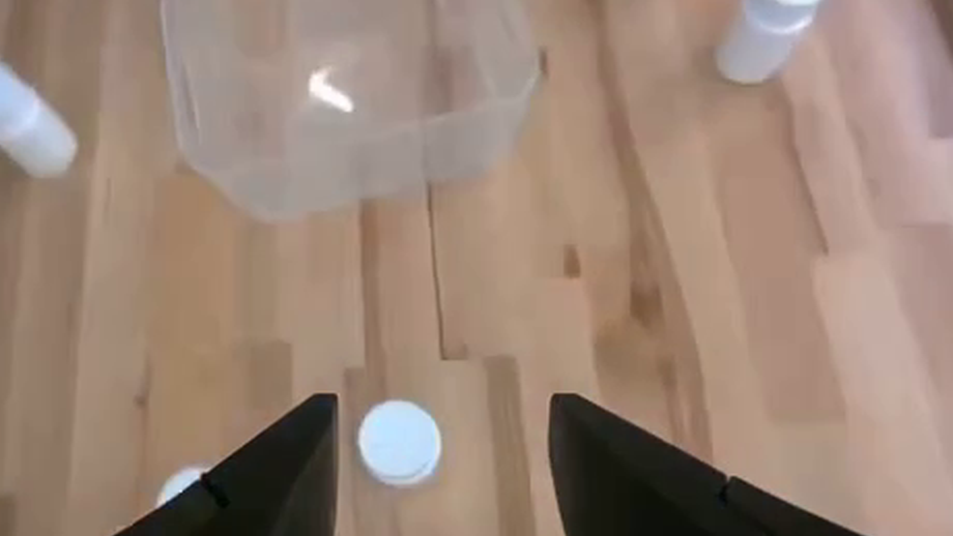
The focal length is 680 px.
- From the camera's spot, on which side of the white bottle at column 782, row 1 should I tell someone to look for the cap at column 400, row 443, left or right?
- Left
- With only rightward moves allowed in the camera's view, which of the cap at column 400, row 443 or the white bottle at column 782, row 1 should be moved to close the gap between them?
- The cap
